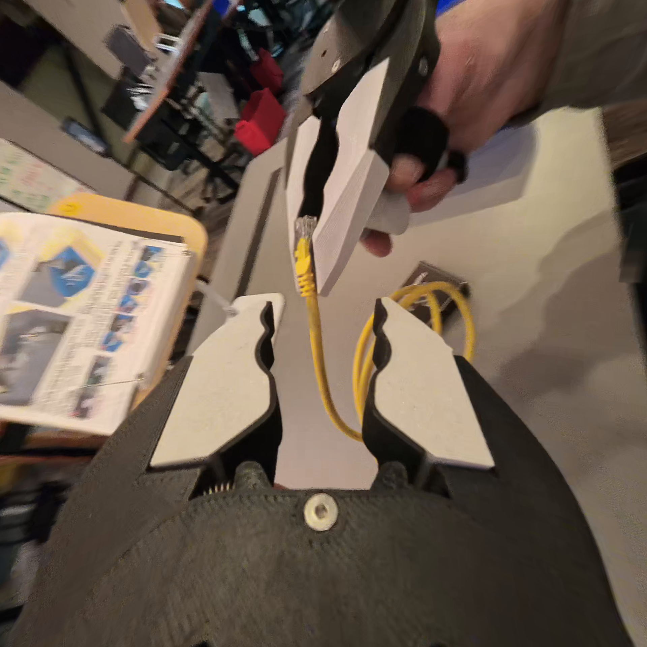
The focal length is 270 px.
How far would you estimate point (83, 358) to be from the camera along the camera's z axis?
1.190 feet

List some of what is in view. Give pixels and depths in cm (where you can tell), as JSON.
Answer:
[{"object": "printed box", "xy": [87, 315], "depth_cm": 38.0}, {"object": "cord", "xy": [316, 350]}, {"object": "small dark box", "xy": [437, 275]}, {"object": "plug", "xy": [305, 227], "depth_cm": 13.5}]

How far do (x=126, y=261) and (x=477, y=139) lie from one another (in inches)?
18.15

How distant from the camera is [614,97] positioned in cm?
17.2

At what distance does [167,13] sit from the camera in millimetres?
2228

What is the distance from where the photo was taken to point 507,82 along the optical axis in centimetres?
15.7

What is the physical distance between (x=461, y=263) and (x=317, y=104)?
10.03 inches

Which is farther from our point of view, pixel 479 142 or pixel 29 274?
pixel 29 274

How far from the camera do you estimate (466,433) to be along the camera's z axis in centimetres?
6.7

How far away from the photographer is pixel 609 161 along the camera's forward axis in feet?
2.915

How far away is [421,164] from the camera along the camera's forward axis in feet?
0.416

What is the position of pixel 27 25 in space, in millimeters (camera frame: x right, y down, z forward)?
(-4997, -5037, 4582)

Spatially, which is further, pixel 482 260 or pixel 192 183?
pixel 192 183

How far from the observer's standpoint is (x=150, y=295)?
39.7cm

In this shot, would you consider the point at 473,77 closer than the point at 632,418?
Yes

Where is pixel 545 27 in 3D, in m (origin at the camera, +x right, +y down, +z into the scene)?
(0.118, -0.157, 0.144)

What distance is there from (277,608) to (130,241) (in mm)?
508

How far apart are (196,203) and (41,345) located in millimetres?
3539
